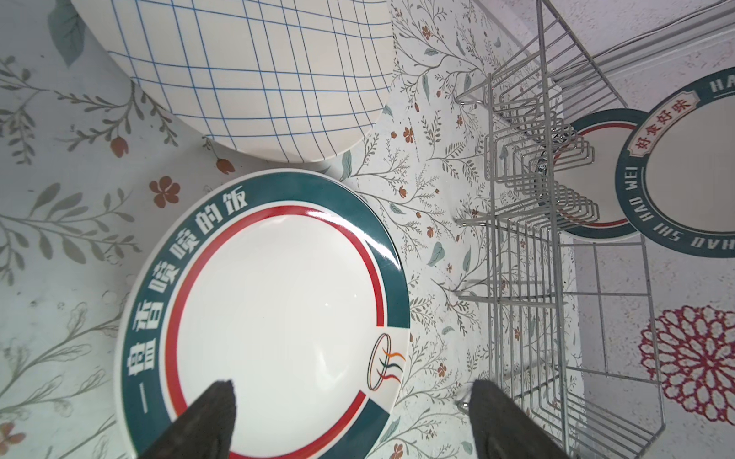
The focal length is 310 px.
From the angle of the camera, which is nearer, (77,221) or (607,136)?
(77,221)

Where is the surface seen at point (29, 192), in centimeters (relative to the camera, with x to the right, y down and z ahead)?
(-16.0, -1.7, 13.9)

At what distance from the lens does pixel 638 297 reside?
601mm

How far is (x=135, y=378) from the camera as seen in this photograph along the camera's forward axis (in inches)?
5.46

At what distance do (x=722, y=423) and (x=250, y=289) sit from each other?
762mm

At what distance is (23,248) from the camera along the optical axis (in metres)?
0.137

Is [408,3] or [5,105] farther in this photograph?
[408,3]

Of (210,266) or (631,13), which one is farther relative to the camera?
(631,13)

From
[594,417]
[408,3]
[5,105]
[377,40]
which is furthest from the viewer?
[594,417]

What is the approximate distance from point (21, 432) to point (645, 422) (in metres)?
0.837

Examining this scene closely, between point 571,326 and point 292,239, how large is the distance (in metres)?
0.581

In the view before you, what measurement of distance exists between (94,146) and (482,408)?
8.26 inches

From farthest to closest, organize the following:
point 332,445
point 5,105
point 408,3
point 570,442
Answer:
point 570,442 > point 408,3 > point 332,445 > point 5,105

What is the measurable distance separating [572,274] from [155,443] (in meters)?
0.669

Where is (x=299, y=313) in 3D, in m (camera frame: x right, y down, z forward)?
(-0.050, 0.057, 0.223)

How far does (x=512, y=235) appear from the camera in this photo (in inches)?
17.01

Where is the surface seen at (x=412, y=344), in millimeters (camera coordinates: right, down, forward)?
(43, 105, 304)

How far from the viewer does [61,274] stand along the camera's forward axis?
145mm

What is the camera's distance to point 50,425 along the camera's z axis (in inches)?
5.49

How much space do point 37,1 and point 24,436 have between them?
195 mm

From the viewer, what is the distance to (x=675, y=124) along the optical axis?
361 mm

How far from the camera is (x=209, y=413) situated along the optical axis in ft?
0.237

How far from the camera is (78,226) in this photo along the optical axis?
150 millimetres
